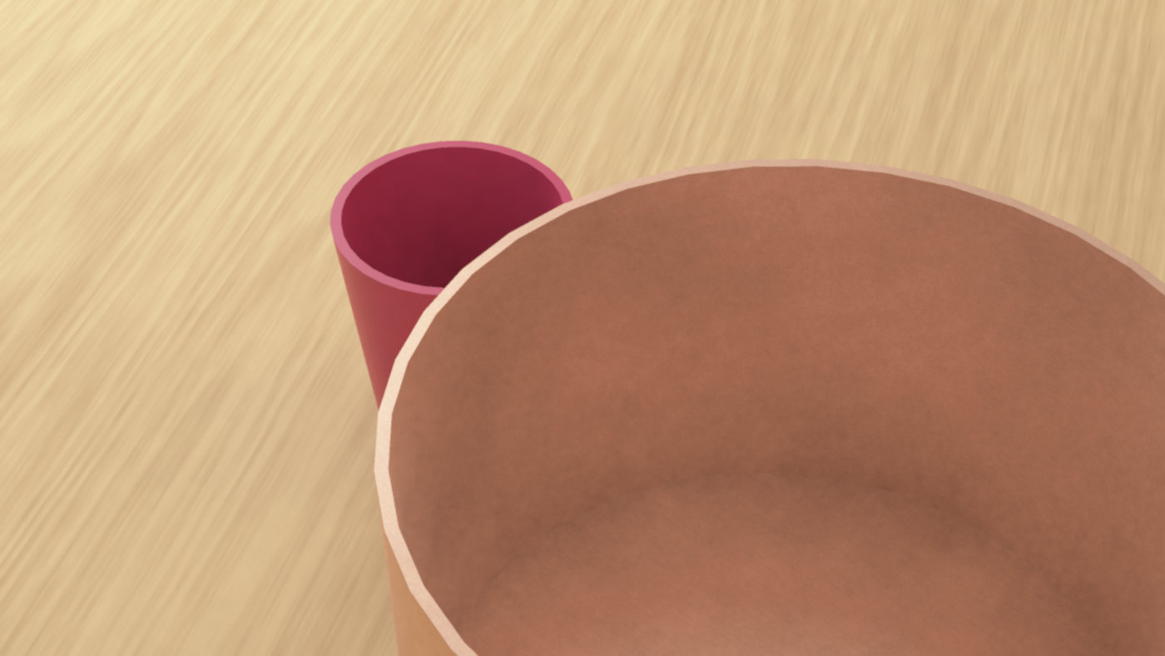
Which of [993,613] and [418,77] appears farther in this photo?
[418,77]

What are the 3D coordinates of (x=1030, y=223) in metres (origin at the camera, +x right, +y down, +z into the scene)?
(0.112, -0.026, 0.486)

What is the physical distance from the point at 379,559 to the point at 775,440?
0.119m

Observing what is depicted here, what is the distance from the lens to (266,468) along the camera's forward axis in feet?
1.886

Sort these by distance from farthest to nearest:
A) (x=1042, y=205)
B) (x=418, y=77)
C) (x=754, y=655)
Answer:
(x=418, y=77)
(x=1042, y=205)
(x=754, y=655)

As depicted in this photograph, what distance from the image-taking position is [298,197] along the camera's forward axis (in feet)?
2.196

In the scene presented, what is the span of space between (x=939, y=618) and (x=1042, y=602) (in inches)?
1.18

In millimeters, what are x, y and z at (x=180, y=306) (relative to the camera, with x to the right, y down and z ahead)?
(-130, -7, 627)

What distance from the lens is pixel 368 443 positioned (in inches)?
22.94

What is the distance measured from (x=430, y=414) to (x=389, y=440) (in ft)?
0.140

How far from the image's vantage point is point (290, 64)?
0.728 m

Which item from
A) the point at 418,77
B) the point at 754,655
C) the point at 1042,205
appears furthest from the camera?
the point at 418,77

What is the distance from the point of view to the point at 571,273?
0.497 m

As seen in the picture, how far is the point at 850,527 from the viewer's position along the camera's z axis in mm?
555

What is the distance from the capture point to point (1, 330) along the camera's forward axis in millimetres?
618

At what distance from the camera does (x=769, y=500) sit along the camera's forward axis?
0.562 metres

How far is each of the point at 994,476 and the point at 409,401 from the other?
18.1cm

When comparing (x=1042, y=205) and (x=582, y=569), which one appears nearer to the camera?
(x=582, y=569)

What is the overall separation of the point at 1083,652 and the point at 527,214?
0.196 meters

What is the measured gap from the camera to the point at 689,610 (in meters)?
0.531

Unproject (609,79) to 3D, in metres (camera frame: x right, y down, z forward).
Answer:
(0.010, -0.093, 0.723)

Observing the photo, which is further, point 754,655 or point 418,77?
point 418,77

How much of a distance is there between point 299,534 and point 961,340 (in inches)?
7.65
